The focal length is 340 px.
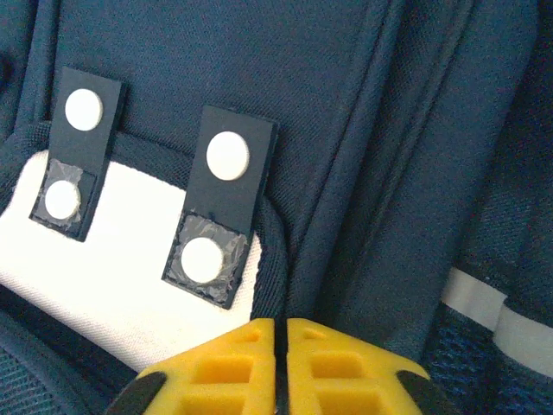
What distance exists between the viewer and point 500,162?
9.4 cm

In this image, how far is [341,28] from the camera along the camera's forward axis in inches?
3.83

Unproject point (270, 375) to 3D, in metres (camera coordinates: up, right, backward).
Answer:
(-0.032, -0.001, -0.064)

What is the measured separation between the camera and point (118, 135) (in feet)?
0.380

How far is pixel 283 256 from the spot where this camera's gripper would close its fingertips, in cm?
2.2

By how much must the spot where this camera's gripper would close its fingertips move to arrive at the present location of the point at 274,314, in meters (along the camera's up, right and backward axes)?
(0.006, -0.002, 0.000)

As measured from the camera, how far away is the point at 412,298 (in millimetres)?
91

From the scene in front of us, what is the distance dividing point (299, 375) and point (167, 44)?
0.107 metres

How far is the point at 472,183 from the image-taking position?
0.089 meters

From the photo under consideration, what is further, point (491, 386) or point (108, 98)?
point (108, 98)

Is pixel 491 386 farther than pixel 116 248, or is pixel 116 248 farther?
pixel 116 248

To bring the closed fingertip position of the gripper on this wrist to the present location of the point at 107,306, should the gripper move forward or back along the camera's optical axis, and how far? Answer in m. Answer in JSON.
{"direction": "forward", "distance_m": 0.022}

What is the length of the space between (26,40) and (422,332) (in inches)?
6.72

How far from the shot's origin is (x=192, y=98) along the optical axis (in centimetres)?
11.0

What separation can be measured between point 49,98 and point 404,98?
0.416 feet

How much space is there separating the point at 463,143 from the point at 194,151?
7.9 cm

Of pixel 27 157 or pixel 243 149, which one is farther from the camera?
pixel 27 157

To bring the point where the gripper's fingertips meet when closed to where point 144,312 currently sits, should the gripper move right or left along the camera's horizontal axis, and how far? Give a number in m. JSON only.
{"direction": "left", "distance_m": 0.045}

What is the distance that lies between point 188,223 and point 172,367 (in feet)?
0.160

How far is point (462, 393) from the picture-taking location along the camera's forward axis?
0.298ft

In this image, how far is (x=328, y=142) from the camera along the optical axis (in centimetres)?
9.3

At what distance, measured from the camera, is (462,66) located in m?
0.085

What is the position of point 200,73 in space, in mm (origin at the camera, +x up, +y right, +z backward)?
(43, -25, -108)

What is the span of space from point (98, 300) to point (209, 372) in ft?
0.218

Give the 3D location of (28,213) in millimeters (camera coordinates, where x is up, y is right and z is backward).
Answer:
(-3, -93, -124)
